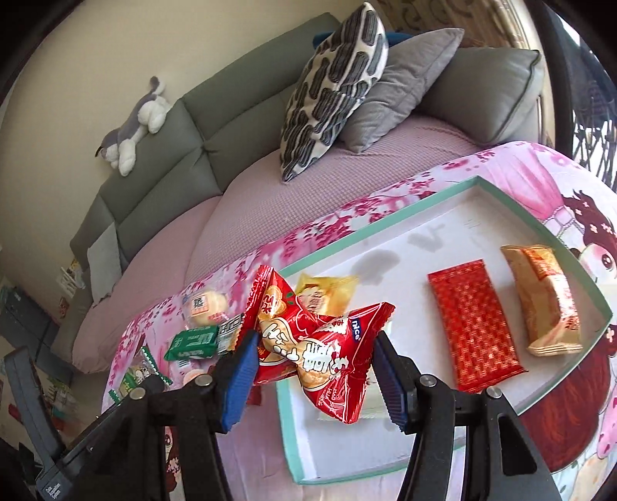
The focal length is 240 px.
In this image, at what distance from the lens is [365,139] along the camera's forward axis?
1.332 ft

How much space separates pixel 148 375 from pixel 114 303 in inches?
36.30

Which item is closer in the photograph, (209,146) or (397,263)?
(397,263)

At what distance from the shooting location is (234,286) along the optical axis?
1.188 feet

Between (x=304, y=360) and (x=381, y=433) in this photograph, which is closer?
(x=304, y=360)

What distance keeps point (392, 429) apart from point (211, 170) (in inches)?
41.10

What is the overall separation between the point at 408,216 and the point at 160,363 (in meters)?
0.442

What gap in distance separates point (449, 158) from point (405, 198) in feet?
0.538

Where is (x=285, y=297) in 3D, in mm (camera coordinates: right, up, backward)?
(-14, -14, -125)

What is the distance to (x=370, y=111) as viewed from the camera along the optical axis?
38.2 cm

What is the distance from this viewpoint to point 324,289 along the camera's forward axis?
0.212 metres

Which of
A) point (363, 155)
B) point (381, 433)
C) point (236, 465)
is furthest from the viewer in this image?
point (363, 155)

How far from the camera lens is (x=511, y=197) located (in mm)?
181

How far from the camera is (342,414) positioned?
4.10 inches

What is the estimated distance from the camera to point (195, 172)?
86.4 centimetres

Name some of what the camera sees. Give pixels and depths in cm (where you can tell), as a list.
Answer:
- red snack bag (312, 343): 10.4 cm
- red foil packet (472, 328): 15.3 cm
- yellow packet (326, 293): 20.8 cm
- tan packet (548, 297)
- teal-rimmed white tray (386, 224): 25.9 cm

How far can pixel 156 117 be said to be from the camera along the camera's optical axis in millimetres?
727

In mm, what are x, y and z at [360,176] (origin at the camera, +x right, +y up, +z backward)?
(83, 167, -385)
